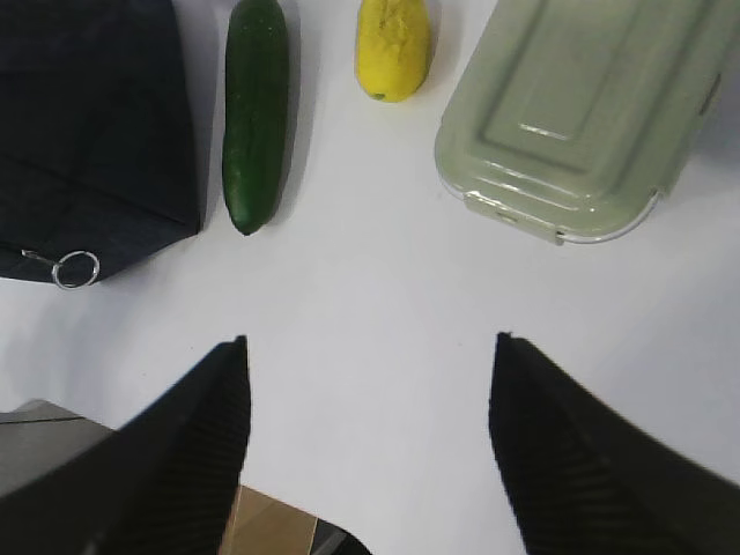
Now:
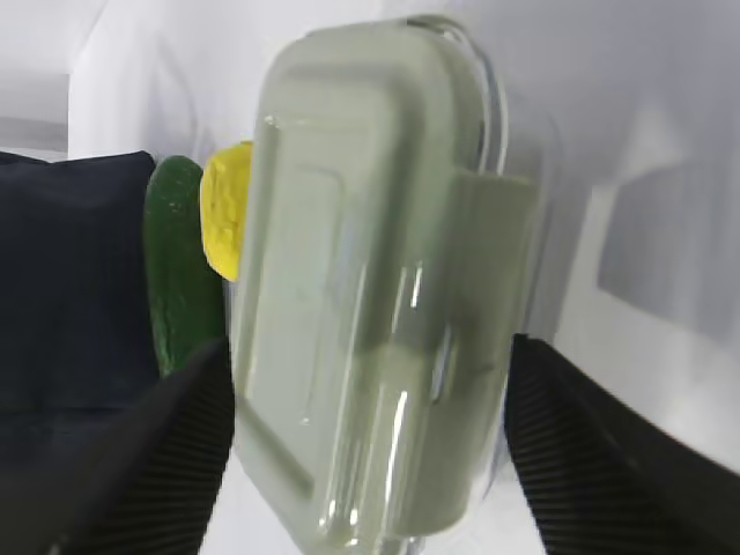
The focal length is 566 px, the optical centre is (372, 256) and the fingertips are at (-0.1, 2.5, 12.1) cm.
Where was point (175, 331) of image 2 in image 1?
[258, 135]
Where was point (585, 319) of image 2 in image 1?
out of view
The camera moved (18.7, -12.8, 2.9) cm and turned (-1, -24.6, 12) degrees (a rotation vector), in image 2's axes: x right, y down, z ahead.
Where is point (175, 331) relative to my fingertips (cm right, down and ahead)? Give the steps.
Same point in image 1: (258, 135)
Lens distortion: small
Without the rotation = (258, 135) rotated by (1, 24.6, -12) degrees = (479, 126)
Shift in x = 479 - 175 = 304 px
Pixels from centre = 479 - 372 = 107 px
Depth = (focal length * move right - pixels from centre * move ahead) / shift = (566 * 18.7 - 107 * 2.9) / 304 = (10584.2 - 310.3) / 304 = 10273.9 / 304 = 33.8 cm
Right of the camera = (x - centre x) * depth / focal length = (175 - 372) * 33.8 / 566 = -11.8 cm
Down from the camera = (y - centre y) * depth / focal length = (331 - 256) * 33.8 / 566 = 4.5 cm
From the fingertips = (right, down, depth) - fingertips = (-11.8, 4.5, 33.8) - (-0.1, 2.5, 12.1) = (-11.7, 2.0, 21.7) cm
Between the fingers? no
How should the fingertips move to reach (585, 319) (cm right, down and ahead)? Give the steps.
Same point in image 1: out of view, so can't triangulate
Estimated depth: about 15.1 cm
Right of the camera = (x - centre x) * depth / focal length = (585 - 372) * 15.1 / 566 = 5.7 cm
Down from the camera = (y - centre y) * depth / focal length = (319 - 256) * 15.1 / 566 = 1.7 cm
From the fingertips = (right, down, depth) - fingertips = (5.7, 1.7, 15.1) - (-0.1, 2.5, 12.1) = (5.8, -0.8, 3.0) cm
Between the fingers? no
